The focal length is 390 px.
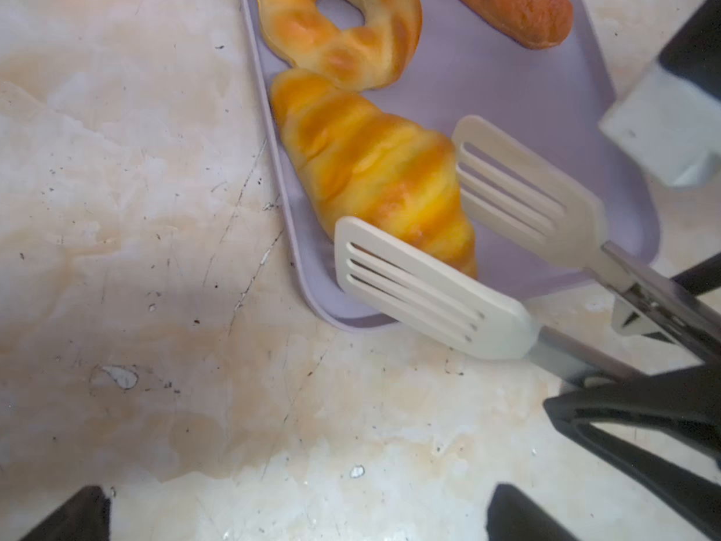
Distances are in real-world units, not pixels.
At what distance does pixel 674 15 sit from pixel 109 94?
1.584ft

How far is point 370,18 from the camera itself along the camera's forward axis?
248mm

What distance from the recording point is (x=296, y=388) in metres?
0.198

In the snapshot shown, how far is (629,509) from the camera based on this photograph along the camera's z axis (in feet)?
0.867

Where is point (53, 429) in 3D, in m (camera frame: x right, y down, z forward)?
(-0.135, 0.065, 0.150)

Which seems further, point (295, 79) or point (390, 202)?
point (295, 79)

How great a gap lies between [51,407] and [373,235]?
159 mm

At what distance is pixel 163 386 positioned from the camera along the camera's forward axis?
0.566ft

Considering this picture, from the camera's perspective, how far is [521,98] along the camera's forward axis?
1.005 feet

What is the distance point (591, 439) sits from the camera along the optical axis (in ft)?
0.549

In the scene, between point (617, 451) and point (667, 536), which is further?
point (667, 536)

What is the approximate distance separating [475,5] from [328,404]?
10.85 inches

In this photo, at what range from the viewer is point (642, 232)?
0.320 m

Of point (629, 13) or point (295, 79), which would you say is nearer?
point (295, 79)

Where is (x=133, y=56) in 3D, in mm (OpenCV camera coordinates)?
(-126, -111, 203)

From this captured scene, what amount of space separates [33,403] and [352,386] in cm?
15.2

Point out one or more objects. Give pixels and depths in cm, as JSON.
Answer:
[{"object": "tray", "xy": [484, 80], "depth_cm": 29.7}]

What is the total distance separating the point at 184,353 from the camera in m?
0.180
